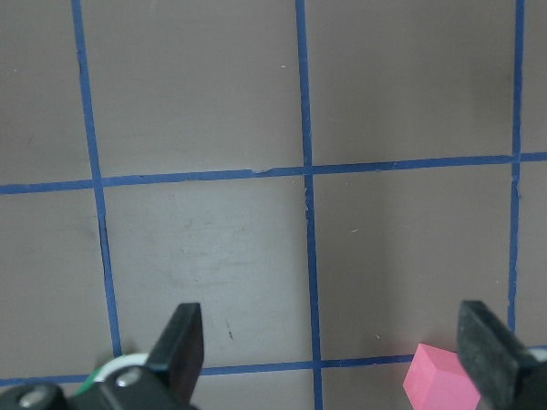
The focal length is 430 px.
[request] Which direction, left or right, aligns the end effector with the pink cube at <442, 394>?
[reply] Right.
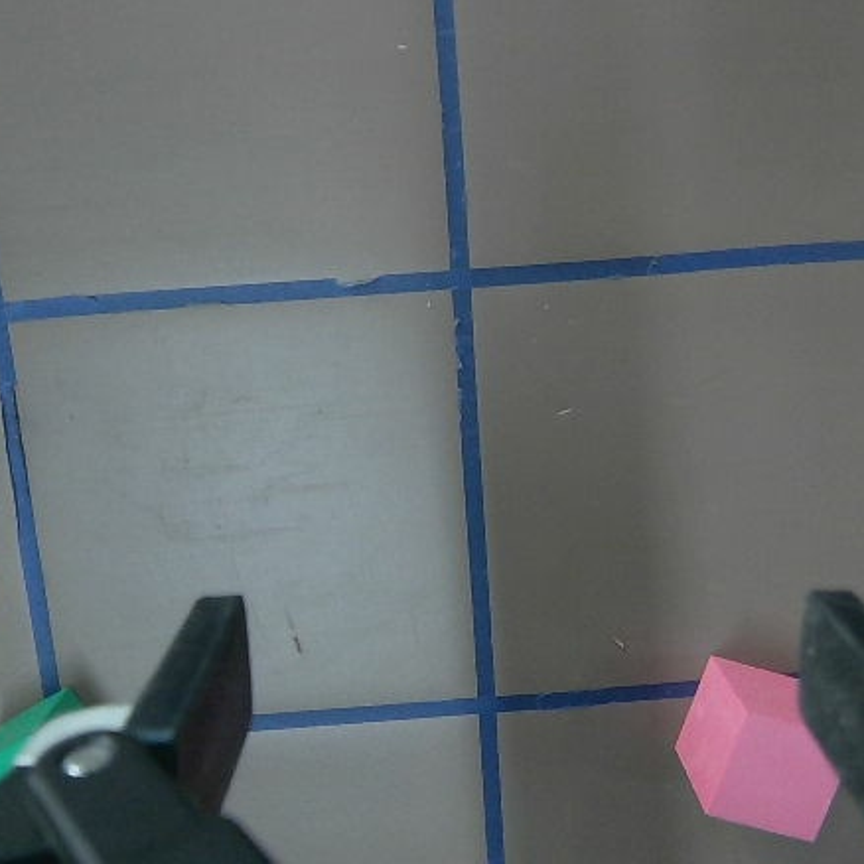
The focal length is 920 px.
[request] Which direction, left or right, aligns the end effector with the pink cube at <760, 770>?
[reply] Right.
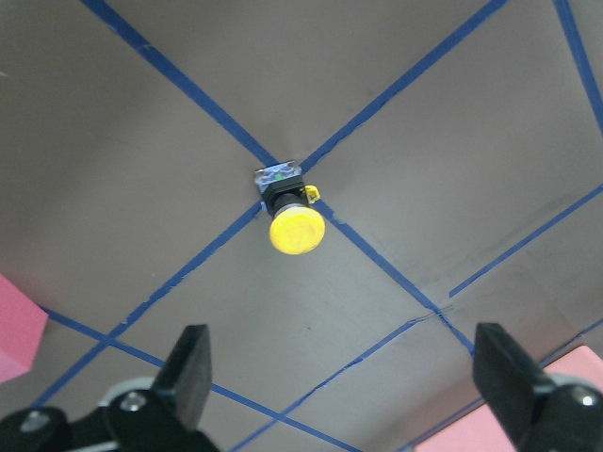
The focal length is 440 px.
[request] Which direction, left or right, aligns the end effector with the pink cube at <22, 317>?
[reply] Left.
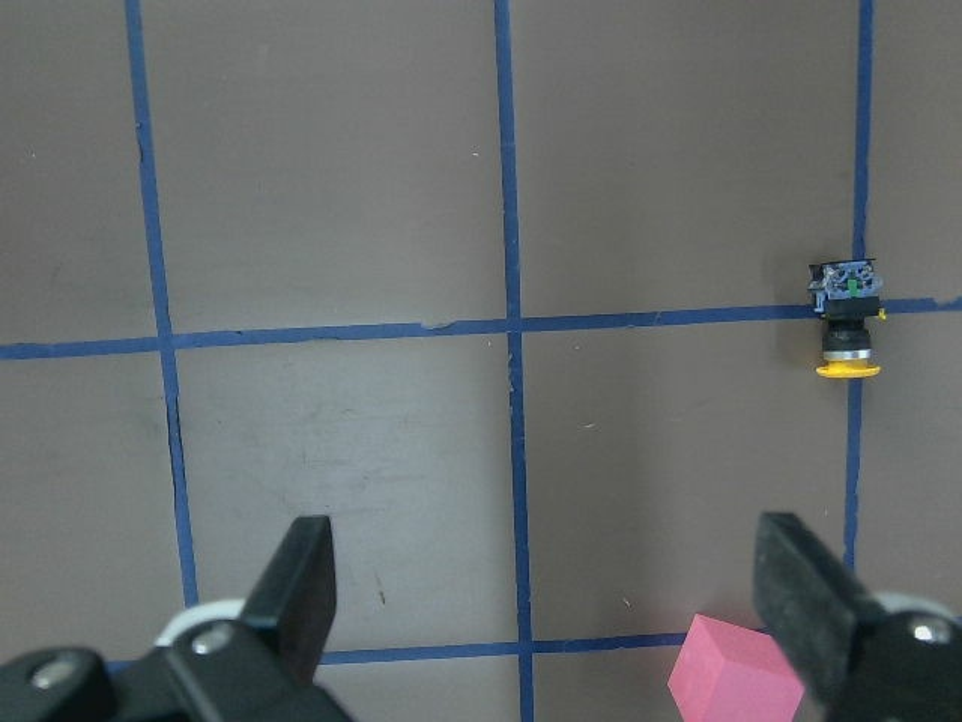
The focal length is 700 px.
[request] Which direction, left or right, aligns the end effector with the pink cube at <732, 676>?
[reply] Right.
